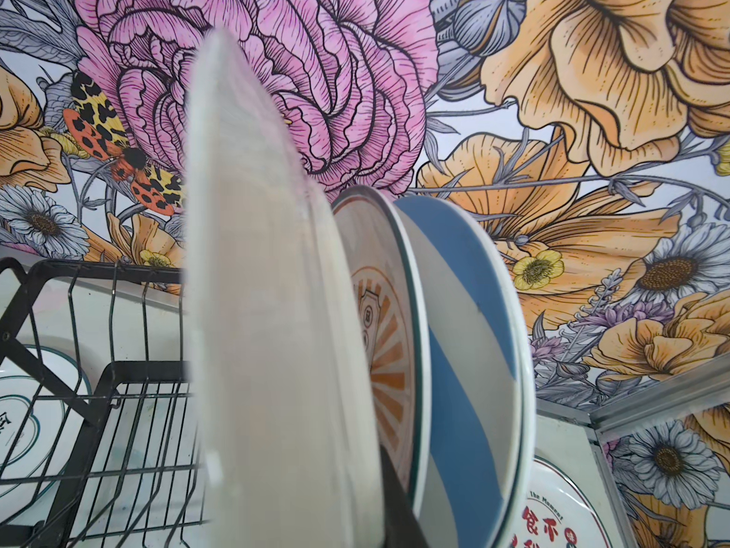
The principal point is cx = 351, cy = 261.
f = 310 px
- Please provide the camera-relative position of the white fabric flower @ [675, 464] as an (x, y, z) triple in m, using the convention x right, y down, z forward.
= (0.528, 0.268, 0.502)
